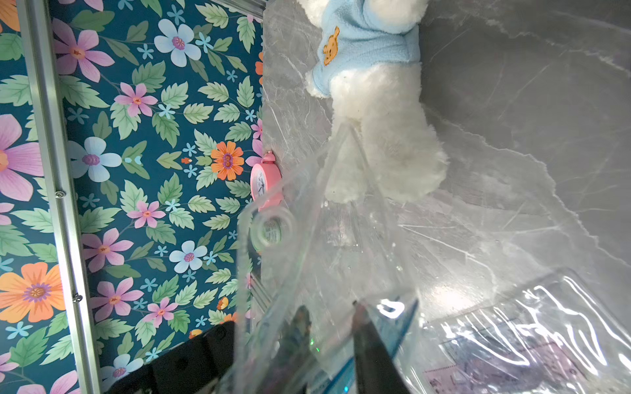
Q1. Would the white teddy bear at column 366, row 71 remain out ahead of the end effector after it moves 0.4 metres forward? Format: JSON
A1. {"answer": false}

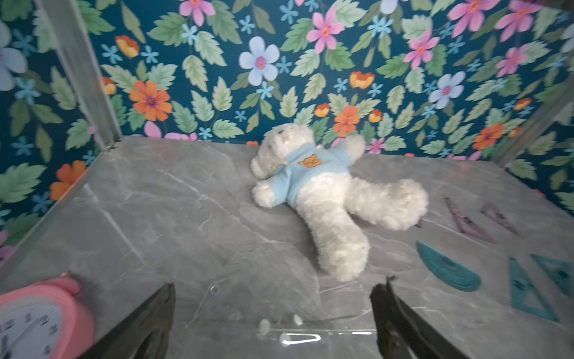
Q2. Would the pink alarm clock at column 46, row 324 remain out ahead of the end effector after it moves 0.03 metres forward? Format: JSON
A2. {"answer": true}

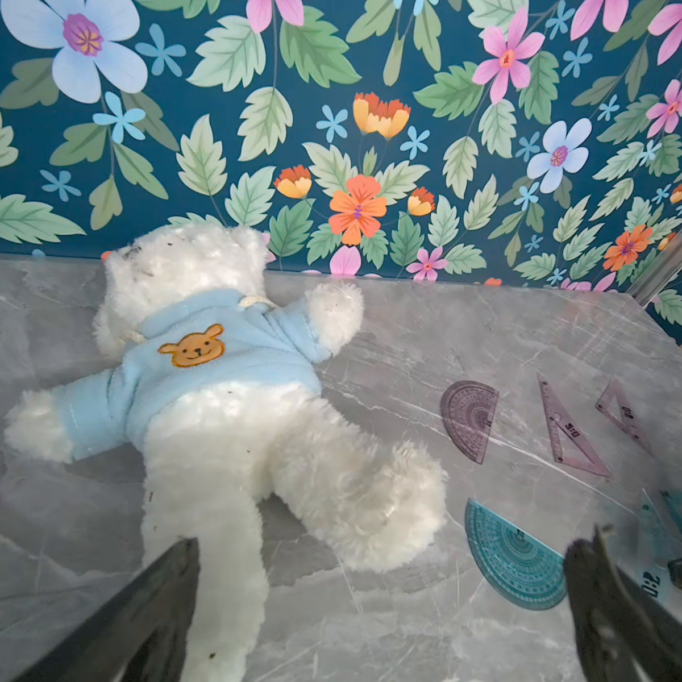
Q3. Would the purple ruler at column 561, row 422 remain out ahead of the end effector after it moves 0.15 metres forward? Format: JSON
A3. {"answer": true}

